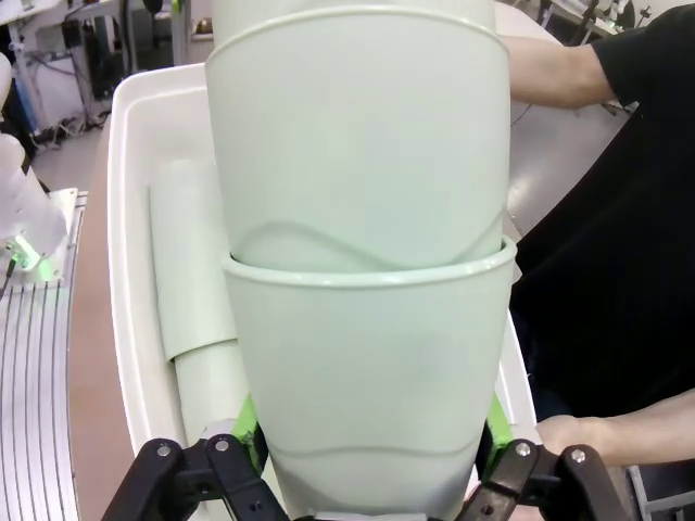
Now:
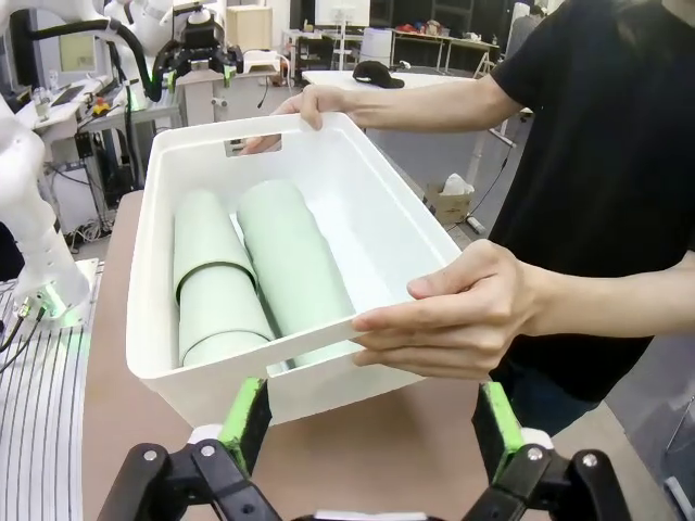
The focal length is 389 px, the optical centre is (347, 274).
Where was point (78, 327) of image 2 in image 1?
[54, 281]
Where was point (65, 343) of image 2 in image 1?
[40, 301]
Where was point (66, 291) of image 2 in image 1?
[39, 239]
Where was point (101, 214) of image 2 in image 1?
[87, 106]
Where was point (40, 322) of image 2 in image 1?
[11, 277]
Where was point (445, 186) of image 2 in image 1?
hidden
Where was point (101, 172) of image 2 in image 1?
[89, 62]
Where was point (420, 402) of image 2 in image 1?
hidden
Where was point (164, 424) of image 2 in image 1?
hidden
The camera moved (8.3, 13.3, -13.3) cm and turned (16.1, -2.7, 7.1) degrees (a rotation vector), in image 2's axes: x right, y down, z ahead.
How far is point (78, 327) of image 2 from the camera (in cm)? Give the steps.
In image 1: (54, 281)
Lens distortion: too large to triangulate
Estimated depth ≈ 73.0 cm
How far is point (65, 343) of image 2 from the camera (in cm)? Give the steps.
In image 1: (40, 301)
Lens distortion: too large to triangulate
Estimated depth ≈ 69.6 cm
